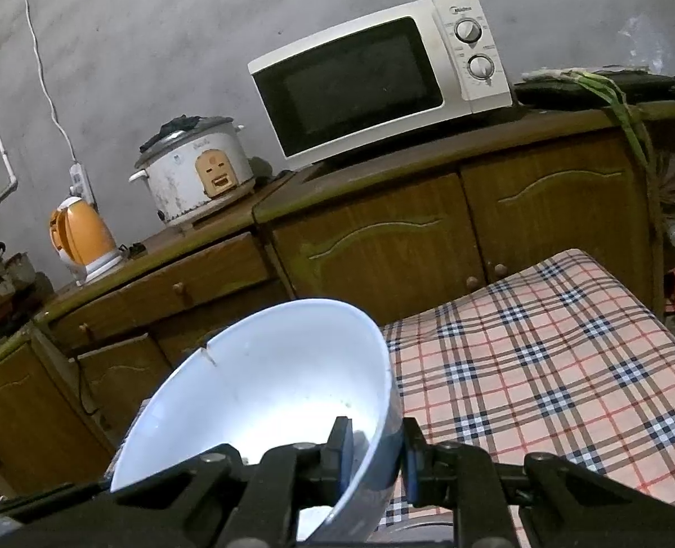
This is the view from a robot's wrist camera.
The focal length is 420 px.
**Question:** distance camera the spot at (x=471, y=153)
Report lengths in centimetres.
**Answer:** 69.2 centimetres

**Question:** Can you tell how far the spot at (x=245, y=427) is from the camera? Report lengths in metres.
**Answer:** 0.177 metres

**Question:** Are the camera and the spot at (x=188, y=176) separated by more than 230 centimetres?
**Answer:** No

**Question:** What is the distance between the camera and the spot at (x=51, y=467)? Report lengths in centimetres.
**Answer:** 100.6 centimetres

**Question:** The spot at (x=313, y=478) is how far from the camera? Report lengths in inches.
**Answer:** 3.4 inches

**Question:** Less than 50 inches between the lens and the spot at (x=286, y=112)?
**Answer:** Yes

